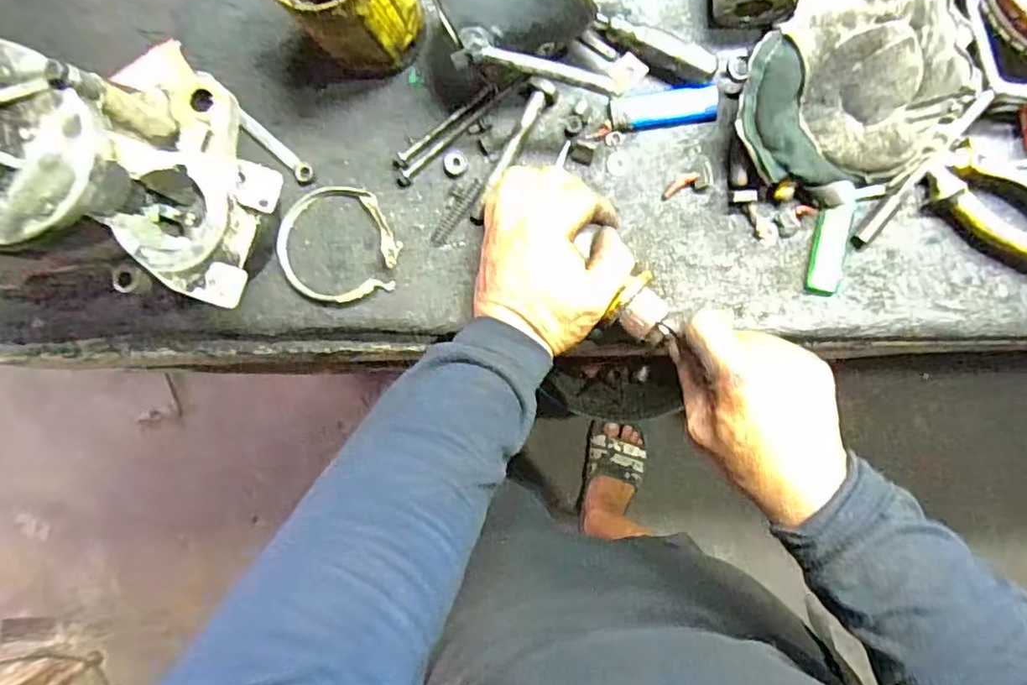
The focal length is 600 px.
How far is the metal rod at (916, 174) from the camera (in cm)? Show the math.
Edge pixels: (991, 90), (854, 245)
True size ~ 14.8 cm
Size in pixels = sqrt((991 - 854)**2 + (245 - 90)**2) = 207 px
Depth = focal length * true size / size in pixels = 600 * 14.8 / 207 = 42.9 cm
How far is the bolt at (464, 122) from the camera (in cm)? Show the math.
Edge pixels: (398, 184), (520, 77)
True size ~ 12.1 cm
Size in pixels = sqrt((520 - 398)**2 + (184 - 77)**2) = 162 px
Depth = focal length * true size / size in pixels = 600 * 12.1 / 162 = 44.8 cm
